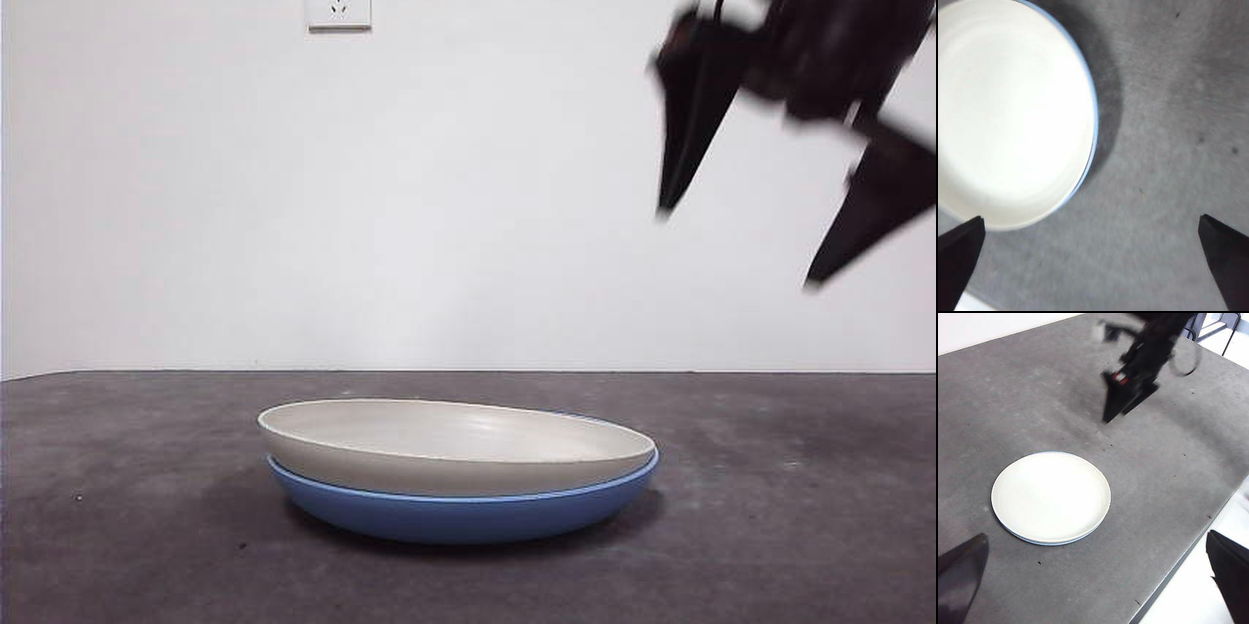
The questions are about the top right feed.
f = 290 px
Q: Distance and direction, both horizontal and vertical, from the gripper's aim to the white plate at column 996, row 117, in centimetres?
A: Correction is 9.3cm left and 0.3cm up.
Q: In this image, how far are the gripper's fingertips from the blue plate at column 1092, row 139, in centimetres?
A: roughly 12.6cm
